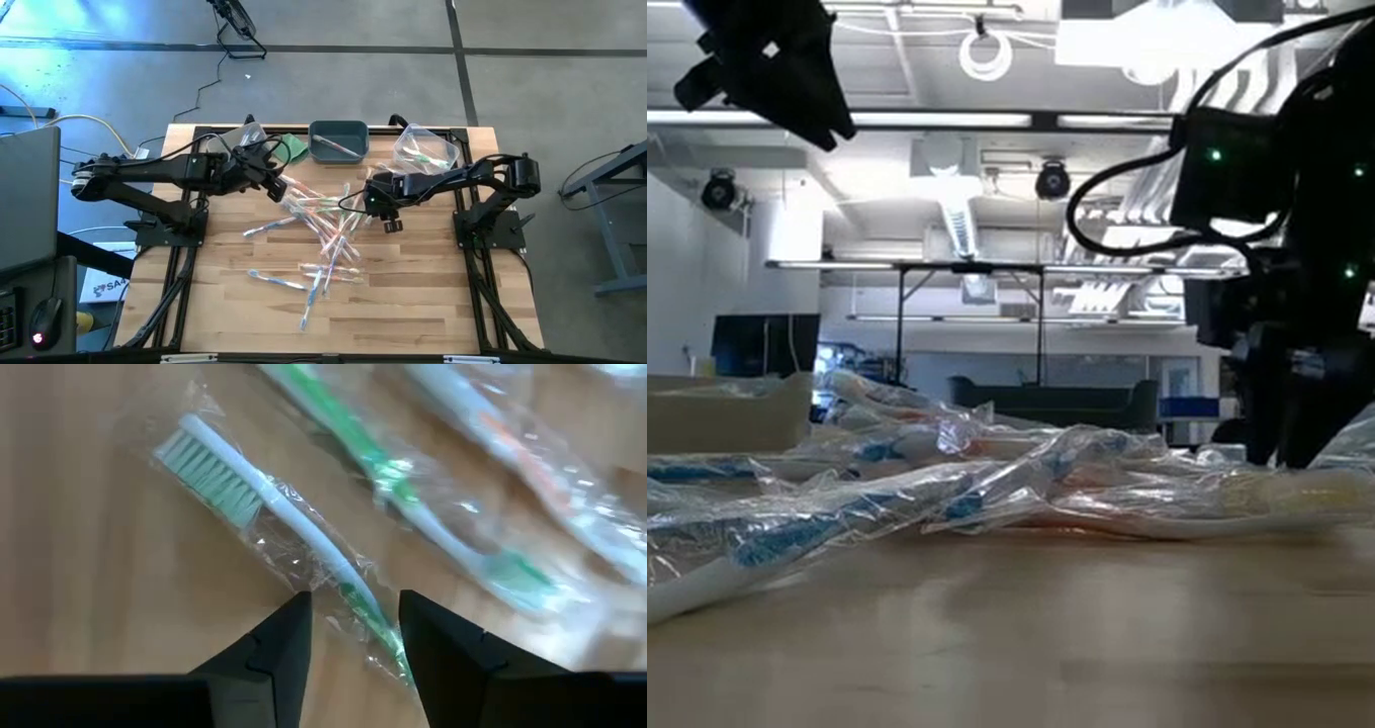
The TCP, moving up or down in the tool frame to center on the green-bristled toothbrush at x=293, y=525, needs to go 26 millimeters up.
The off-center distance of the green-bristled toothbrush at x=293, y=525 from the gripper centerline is 22 millimeters to the left.
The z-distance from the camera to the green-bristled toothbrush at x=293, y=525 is 102 millimeters.
